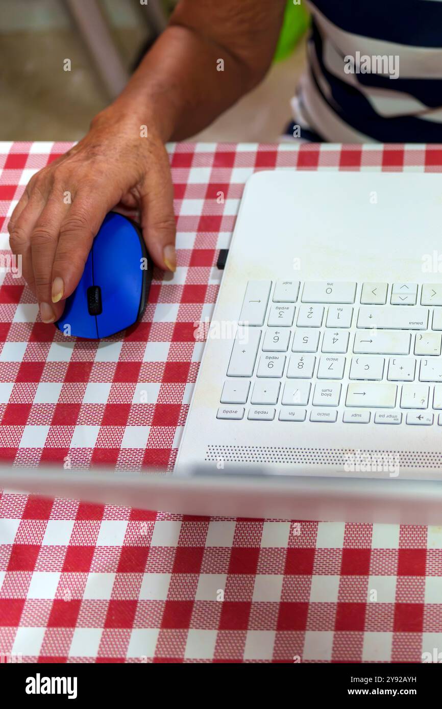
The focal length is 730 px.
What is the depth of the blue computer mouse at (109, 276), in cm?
70.3
